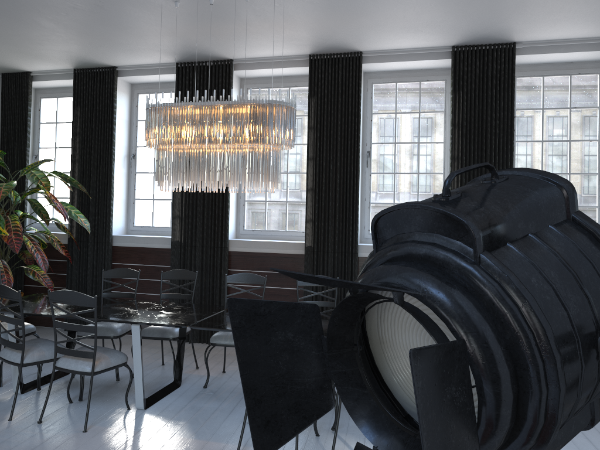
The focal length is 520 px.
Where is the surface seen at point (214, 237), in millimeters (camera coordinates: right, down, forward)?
(-1000, 383, 6051)

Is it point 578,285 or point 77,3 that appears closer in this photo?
point 578,285

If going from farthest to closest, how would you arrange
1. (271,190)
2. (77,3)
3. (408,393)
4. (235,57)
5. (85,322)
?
(85,322), (235,57), (77,3), (271,190), (408,393)

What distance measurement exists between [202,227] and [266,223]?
0.77 metres

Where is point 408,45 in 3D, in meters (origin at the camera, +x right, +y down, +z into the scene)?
(1.13, -1.65, 5.41)

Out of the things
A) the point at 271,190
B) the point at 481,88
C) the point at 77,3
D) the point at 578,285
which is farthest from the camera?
the point at 481,88

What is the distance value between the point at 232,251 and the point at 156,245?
994 mm

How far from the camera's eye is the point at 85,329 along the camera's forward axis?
3.60 meters

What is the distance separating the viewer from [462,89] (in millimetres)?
5378

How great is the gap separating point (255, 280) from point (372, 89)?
2.64 m

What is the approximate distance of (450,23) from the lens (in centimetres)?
475

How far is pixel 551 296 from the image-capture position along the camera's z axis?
0.55 metres

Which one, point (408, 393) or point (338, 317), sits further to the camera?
point (408, 393)

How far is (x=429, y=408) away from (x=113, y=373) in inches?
196

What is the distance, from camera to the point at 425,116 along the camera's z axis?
586 cm

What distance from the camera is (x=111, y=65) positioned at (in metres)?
6.42

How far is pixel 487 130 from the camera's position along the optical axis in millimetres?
5268

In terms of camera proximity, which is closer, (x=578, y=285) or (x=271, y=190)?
(x=578, y=285)

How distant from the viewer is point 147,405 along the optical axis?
4.00 meters

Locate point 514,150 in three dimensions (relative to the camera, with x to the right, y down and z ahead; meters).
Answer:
(2.31, -0.57, 5.58)

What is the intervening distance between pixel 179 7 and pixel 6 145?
12.3 ft

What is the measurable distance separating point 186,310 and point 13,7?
10.2ft

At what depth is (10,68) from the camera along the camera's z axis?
6.66m
